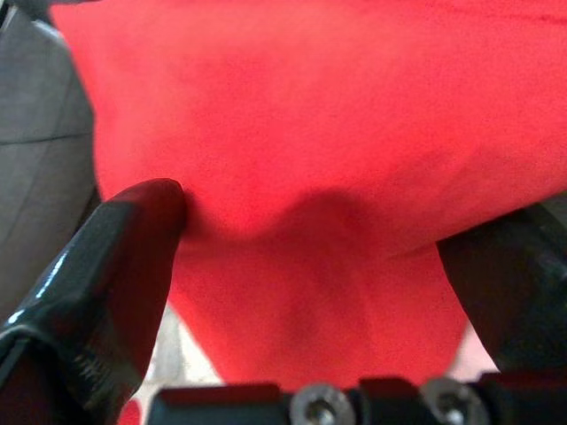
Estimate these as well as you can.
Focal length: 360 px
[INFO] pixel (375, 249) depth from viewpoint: 84mm
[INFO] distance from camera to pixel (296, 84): 79mm
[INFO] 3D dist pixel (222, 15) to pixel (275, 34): 18mm
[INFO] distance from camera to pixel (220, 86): 91mm
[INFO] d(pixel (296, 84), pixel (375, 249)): 42mm
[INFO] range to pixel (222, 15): 89mm
